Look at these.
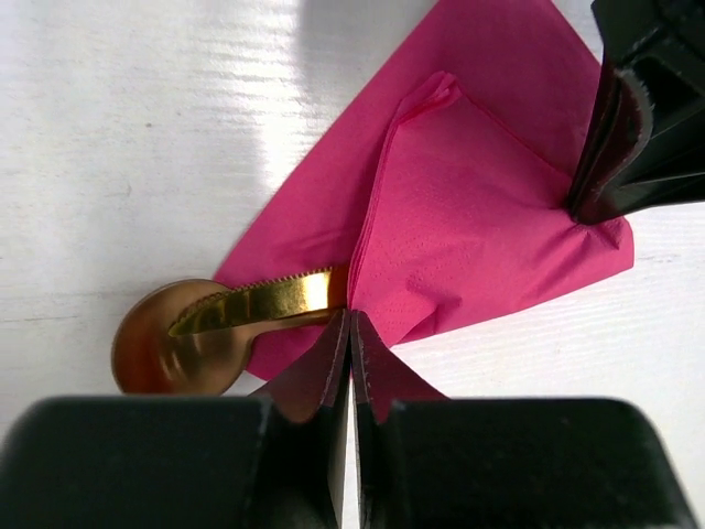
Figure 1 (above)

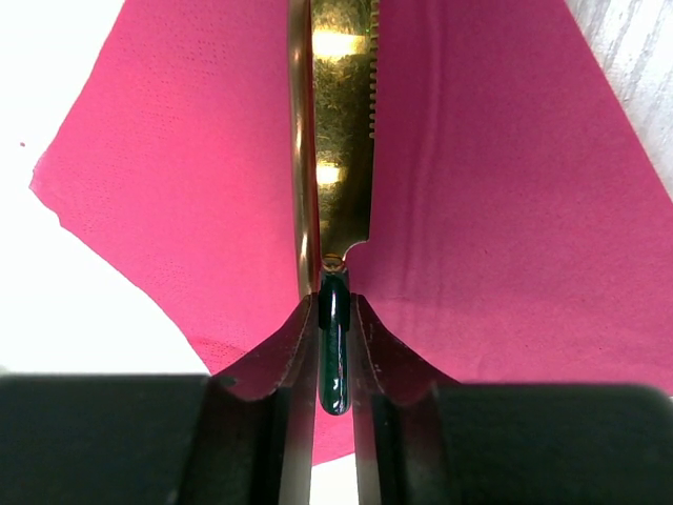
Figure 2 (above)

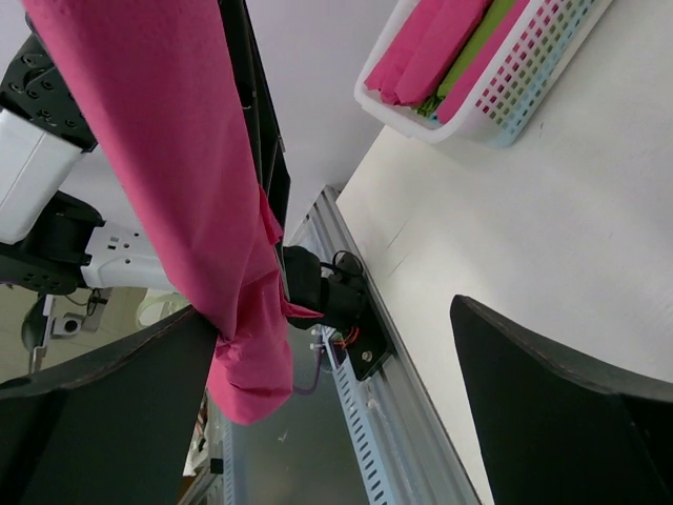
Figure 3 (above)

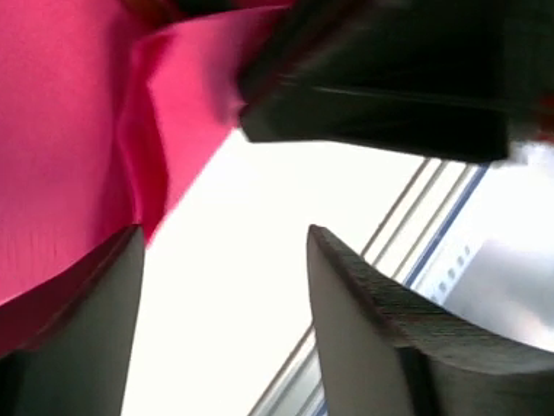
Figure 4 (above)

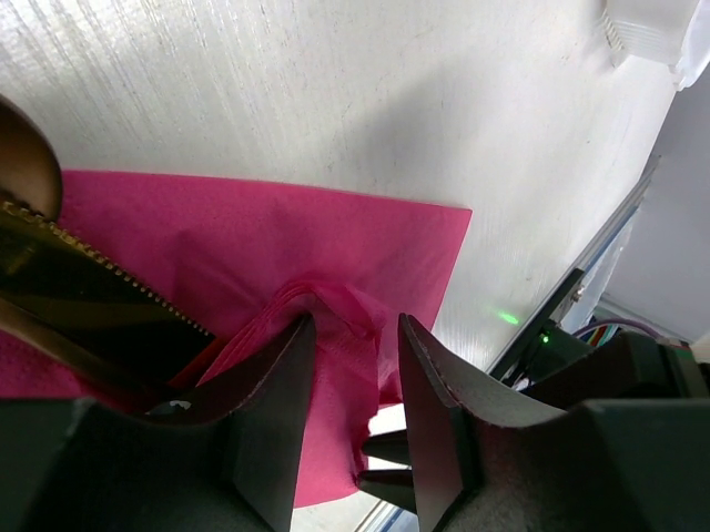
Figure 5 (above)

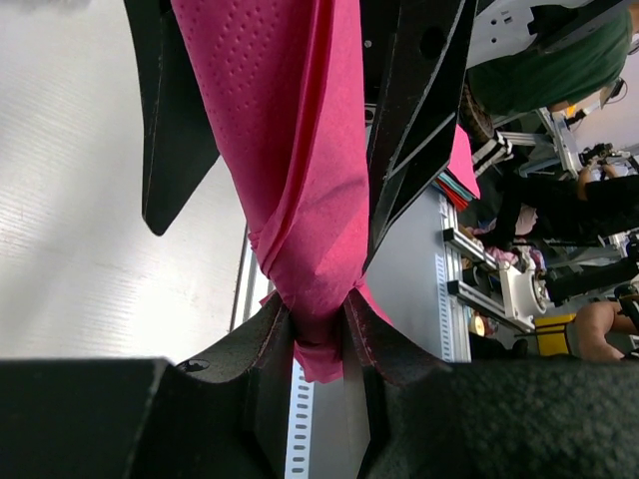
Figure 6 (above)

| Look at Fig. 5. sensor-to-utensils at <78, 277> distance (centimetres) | 8.2 |
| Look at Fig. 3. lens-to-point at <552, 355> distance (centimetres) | 9.0 |
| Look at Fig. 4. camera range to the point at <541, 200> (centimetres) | 48.3 |
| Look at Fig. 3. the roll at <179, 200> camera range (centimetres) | 9.3 |
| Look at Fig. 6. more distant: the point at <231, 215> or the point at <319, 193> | point at <231, 215> |
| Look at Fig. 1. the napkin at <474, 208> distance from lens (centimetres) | 18.3 |
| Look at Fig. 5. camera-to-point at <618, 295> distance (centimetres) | 70.8 |
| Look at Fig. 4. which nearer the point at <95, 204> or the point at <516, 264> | point at <95, 204> |
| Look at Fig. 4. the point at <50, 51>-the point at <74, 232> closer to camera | point at <50, 51> |
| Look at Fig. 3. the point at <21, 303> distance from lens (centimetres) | 240.7 |
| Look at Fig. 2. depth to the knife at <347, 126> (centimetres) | 12.0 |
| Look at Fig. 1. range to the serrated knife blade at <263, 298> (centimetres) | 16.7 |
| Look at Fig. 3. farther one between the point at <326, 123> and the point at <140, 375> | point at <326, 123> |
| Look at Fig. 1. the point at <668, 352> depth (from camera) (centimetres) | 24.3 |
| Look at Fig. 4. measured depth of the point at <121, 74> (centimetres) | 16.1 |
